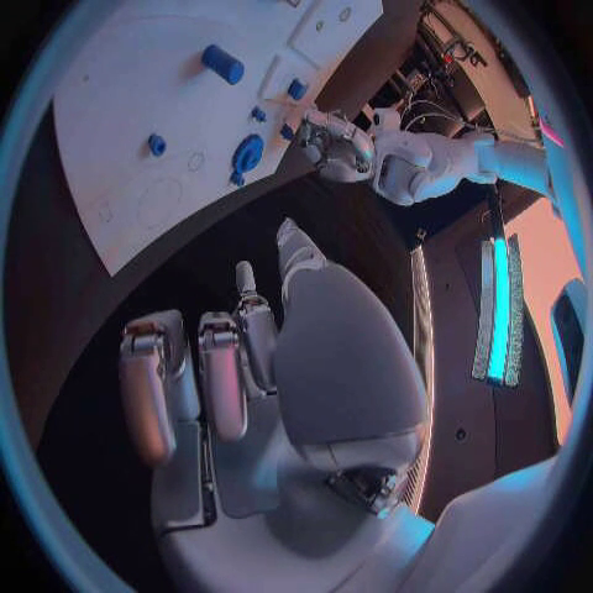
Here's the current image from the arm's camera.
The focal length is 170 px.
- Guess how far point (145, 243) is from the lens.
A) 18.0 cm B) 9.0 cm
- A
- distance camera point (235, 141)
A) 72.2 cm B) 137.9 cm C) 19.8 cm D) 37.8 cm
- C
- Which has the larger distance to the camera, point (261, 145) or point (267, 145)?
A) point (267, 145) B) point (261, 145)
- A
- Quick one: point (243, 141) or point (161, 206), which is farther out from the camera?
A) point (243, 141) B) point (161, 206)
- A
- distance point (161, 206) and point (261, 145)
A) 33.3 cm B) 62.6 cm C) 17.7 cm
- C
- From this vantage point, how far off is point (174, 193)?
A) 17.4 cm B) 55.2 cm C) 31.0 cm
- A
